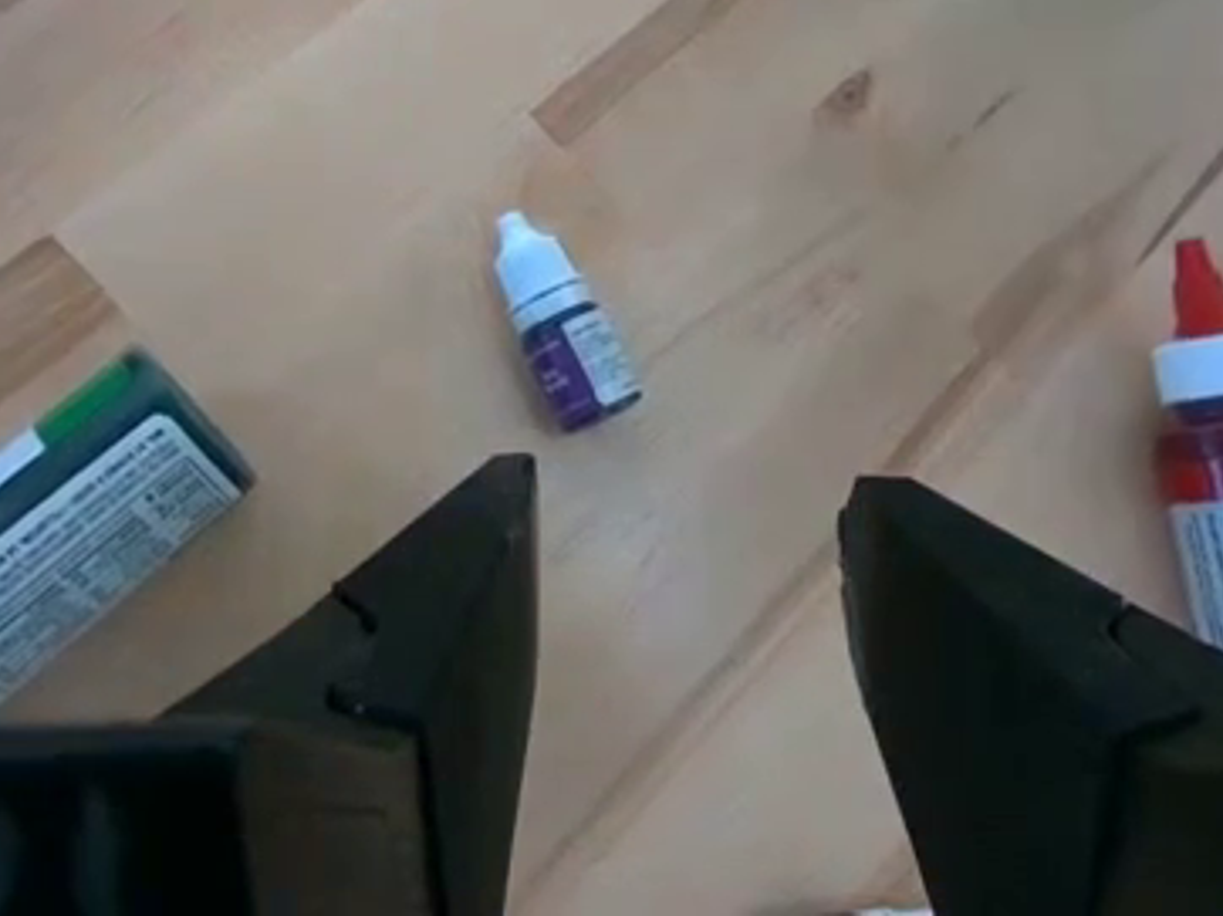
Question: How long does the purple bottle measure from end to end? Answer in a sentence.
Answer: From one end to the other, the purple bottle is roughly 4.9 cm.

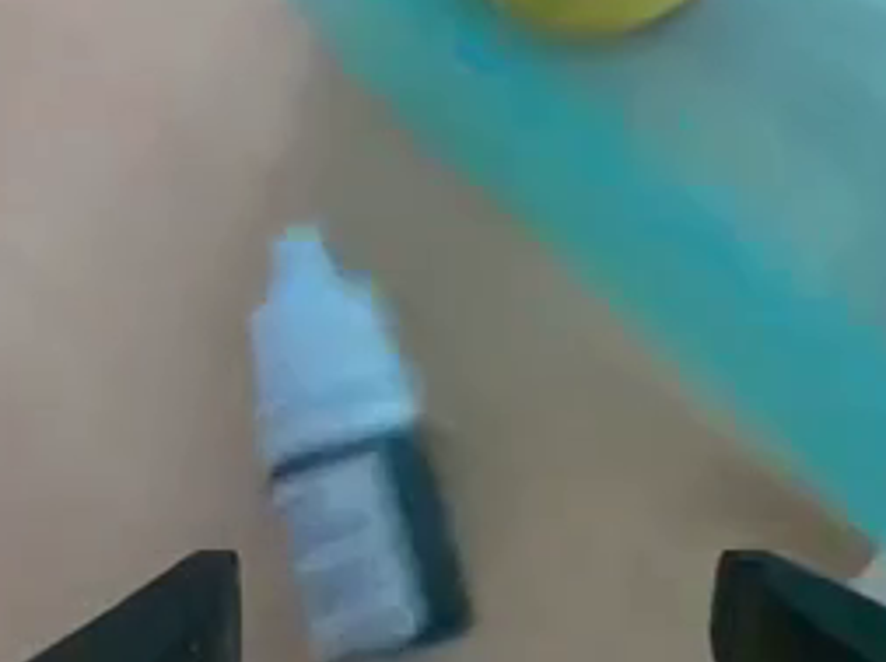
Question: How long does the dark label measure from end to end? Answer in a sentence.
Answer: From one end to the other, the dark label is roughly 2.1 cm.

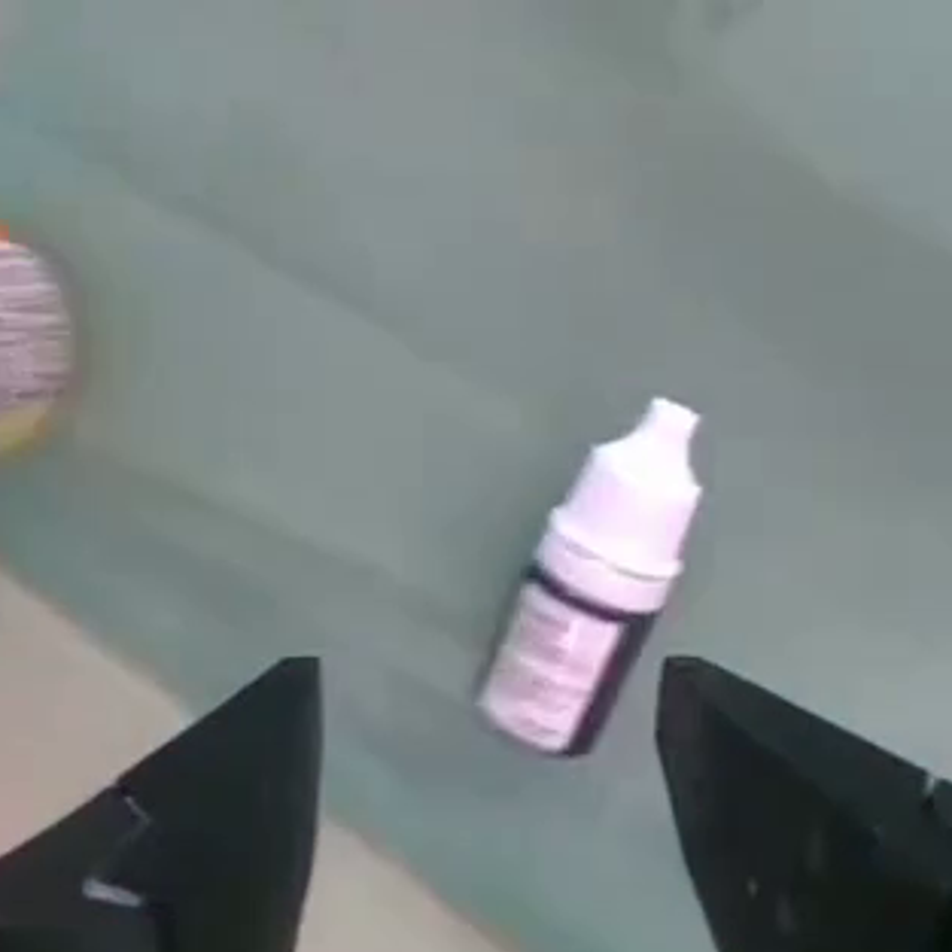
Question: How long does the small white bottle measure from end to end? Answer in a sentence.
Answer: From one end to the other, the small white bottle is roughly 5.1 cm.

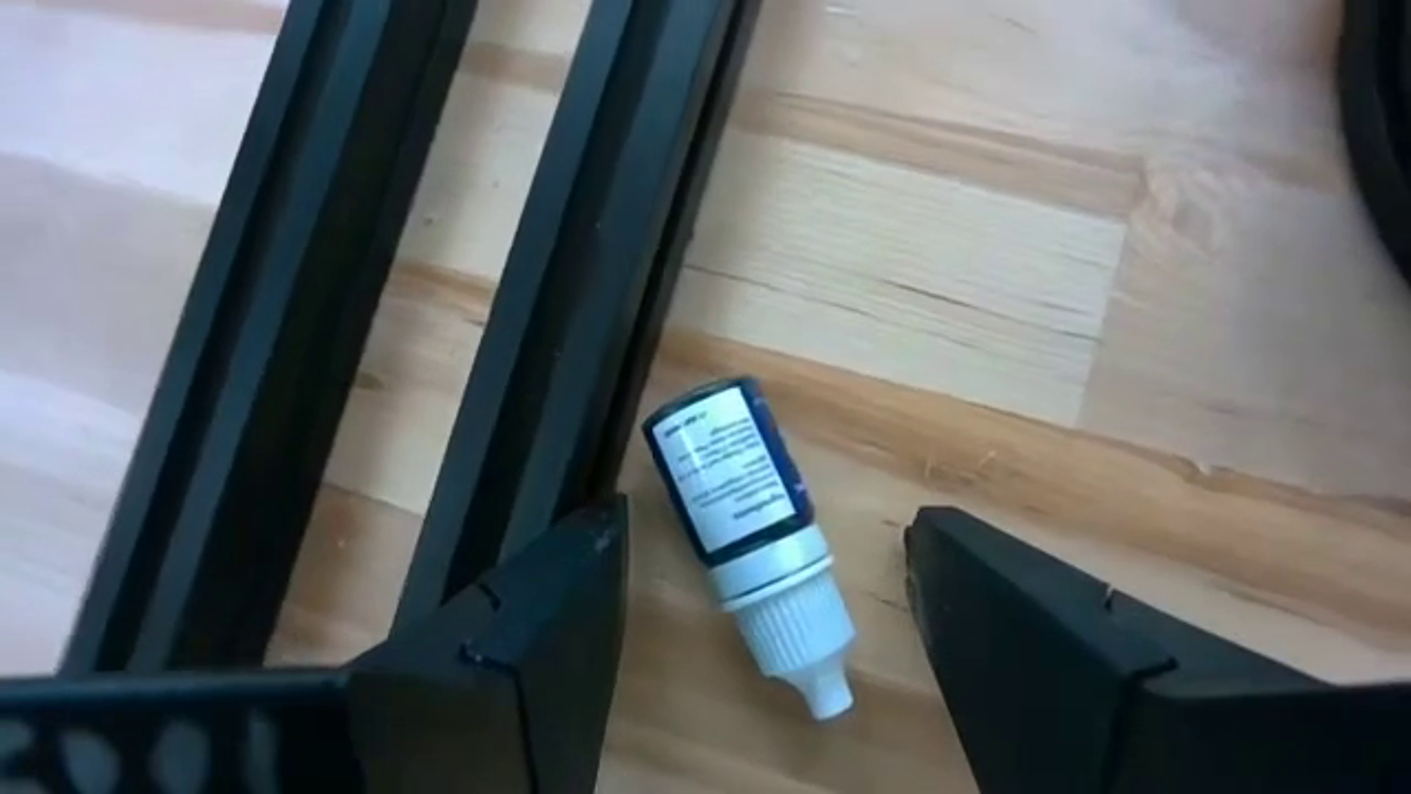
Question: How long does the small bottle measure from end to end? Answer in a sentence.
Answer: From one end to the other, the small bottle is roughly 5.1 cm.

